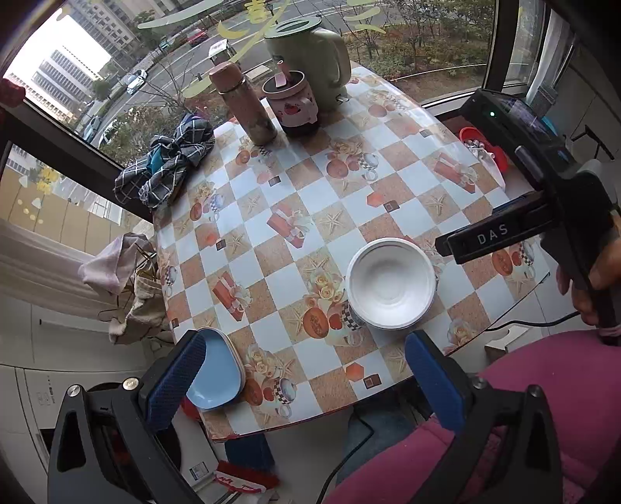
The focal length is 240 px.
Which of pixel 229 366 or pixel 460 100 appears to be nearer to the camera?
pixel 229 366

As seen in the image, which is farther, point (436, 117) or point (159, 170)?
point (436, 117)

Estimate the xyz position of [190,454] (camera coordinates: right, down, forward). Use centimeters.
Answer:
(-50.3, 84.2, 71.0)

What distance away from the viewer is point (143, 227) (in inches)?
66.70

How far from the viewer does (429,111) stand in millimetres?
838

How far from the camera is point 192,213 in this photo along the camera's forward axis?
0.54 metres

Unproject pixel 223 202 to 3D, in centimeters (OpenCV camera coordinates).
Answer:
(-18.8, -14.4, 51.6)

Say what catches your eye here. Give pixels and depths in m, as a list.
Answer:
- kettle (310, 62): 0.372 m
- pink jar (291, 103): 0.397 m
- brown flask (243, 103): 0.404 m
- checked cloth (168, 163): 0.507 m

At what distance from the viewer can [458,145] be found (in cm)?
38.2

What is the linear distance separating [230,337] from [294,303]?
145mm

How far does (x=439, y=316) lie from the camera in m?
0.33

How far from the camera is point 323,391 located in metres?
0.35

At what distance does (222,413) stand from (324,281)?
0.33 metres

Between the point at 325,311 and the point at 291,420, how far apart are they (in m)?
0.20

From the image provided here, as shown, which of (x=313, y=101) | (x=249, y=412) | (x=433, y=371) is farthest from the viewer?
(x=313, y=101)

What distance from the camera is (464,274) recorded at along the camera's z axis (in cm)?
33.4

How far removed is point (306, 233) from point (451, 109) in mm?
1042

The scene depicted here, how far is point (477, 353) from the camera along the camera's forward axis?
2.378ft
